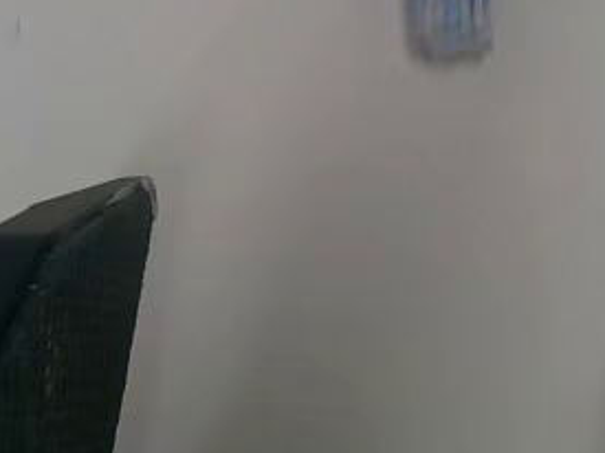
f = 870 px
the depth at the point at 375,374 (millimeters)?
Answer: 114 mm
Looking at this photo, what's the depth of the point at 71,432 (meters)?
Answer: 0.079 m
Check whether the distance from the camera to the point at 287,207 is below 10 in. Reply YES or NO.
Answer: YES
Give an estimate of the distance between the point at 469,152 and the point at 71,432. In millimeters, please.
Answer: 71 mm
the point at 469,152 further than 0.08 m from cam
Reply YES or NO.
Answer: YES
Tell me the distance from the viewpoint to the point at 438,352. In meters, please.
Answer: 0.116 m
